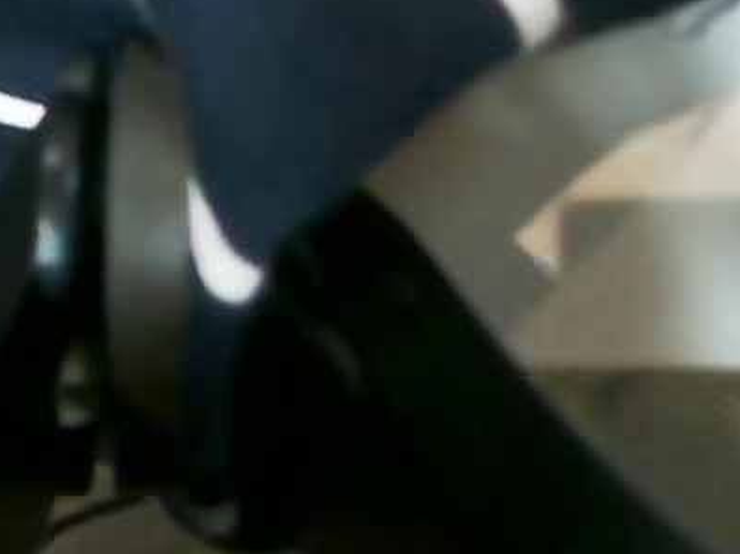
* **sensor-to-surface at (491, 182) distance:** 13.9 cm
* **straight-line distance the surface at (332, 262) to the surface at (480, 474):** 2.8 cm
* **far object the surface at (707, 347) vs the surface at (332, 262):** The surface at (707, 347)
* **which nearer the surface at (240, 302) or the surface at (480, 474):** The surface at (480, 474)
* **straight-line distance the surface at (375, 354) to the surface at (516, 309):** 6.8 cm
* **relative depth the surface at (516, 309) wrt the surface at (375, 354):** 6.6 cm
